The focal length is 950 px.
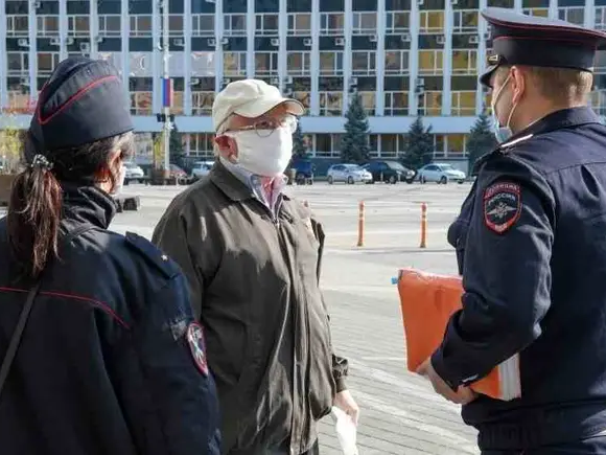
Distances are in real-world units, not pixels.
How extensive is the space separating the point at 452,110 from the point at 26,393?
7320 centimetres

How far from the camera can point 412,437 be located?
235 inches

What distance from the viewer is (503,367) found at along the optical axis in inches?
94.4

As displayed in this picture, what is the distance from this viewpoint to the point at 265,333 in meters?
3.31

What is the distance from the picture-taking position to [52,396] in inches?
80.6

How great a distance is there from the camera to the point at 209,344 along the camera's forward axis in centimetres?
329

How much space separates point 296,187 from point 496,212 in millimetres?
50469

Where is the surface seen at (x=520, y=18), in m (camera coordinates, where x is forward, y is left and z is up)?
(2.58, -0.59, 0.57)

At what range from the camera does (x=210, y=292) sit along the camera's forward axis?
10.8 ft

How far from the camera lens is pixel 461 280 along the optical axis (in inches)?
98.7

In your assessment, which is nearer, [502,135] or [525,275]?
[525,275]

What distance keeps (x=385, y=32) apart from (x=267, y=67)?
9581mm

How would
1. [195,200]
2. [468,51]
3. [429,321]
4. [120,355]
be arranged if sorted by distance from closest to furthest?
[120,355]
[429,321]
[195,200]
[468,51]

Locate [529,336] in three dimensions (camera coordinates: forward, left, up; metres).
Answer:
(2.30, -0.55, -0.26)

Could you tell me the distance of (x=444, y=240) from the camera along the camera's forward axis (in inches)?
773

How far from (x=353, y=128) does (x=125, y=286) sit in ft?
231

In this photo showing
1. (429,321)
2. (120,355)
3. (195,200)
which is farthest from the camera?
(195,200)

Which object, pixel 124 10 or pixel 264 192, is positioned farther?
pixel 124 10

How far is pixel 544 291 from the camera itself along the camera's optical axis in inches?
90.5

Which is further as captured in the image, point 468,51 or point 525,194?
point 468,51

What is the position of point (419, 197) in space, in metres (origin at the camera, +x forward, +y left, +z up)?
(41.27, -5.07, 1.32)

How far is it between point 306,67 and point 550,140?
73215 millimetres

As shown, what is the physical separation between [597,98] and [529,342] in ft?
238
